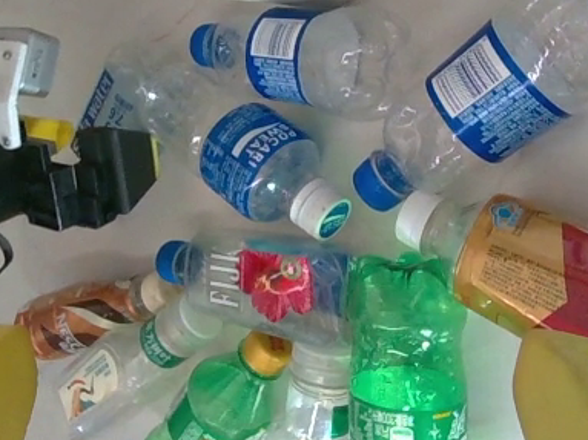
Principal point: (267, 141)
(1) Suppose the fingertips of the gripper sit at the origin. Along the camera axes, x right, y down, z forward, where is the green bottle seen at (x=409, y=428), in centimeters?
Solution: 6.7, 10.4, 19.4
